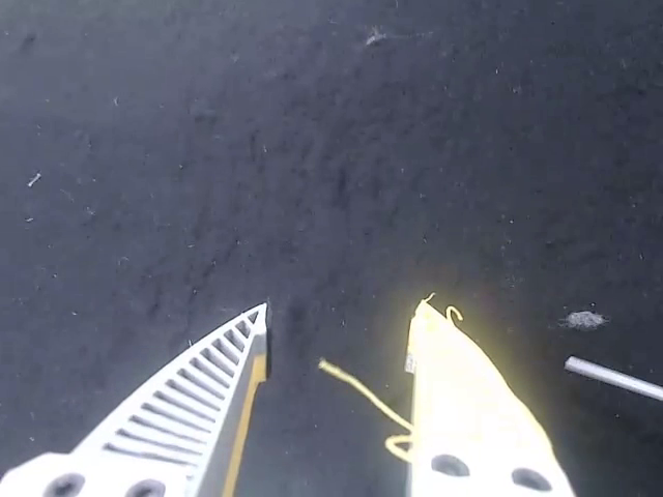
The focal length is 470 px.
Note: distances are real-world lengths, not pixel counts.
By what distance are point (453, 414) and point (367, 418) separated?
11.9 cm

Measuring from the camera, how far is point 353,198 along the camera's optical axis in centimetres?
24.6

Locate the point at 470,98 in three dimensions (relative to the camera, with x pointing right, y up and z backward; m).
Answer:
(0.081, 0.077, -0.252)

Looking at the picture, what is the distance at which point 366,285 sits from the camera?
22.4 cm

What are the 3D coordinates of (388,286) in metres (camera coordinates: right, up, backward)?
(0.033, -0.020, -0.220)

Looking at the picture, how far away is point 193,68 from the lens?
1.061 ft

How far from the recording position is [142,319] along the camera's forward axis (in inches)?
9.81

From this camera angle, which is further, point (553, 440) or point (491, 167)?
point (491, 167)

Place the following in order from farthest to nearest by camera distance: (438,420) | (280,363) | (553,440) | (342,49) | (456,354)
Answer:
(342,49) → (280,363) → (553,440) → (456,354) → (438,420)

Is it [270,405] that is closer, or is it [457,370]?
[457,370]

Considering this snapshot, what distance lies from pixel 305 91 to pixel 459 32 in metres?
0.10

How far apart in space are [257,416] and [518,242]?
0.463 feet

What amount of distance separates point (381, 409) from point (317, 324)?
4.8 cm

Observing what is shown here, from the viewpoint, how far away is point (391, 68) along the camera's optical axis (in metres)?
0.28

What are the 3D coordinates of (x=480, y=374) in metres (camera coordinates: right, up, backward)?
(0.034, -0.028, -0.100)

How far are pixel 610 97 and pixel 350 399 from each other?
0.625 feet

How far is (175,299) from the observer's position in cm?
24.9

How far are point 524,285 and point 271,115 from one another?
0.17 metres

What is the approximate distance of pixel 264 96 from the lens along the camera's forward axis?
0.29 m

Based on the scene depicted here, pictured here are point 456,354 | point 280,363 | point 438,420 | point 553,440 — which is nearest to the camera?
point 438,420

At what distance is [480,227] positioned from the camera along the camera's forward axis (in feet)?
0.72

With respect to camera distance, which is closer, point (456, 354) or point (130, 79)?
point (456, 354)

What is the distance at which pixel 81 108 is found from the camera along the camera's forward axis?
13.32 inches
